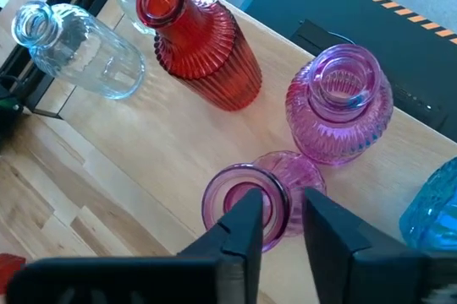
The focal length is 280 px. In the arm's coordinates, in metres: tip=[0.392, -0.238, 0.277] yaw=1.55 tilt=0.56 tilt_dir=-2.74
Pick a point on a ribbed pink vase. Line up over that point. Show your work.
Ribbed pink vase: at (342, 103)
Going straight down, the gripper lands at: (306, 195)
Error right in the image: about 0.026 m
Error up in the image: about 0.046 m
Image right, in the arm's axes = (cos(yaw), sin(yaw)) = (cos(1.55), sin(1.55)) = (0.021, 1.000)
Image up, in the arm's axes = (-sin(yaw), cos(yaw)) = (-1.000, 0.021)
Move = error right * image right + error up * image up = 0.026 * (0.021, 1.000) + 0.046 * (-1.000, 0.021) = (-0.045, 0.027) m
New position = tip + move = (0.392, -0.238) + (-0.045, 0.027) = (0.347, -0.211) m
Distance to move = sqrt((-0.045)^2 + 0.027^2) = 0.052 m
Already lined up (within 0.02 m)? 0.052 >= 0.02, so no
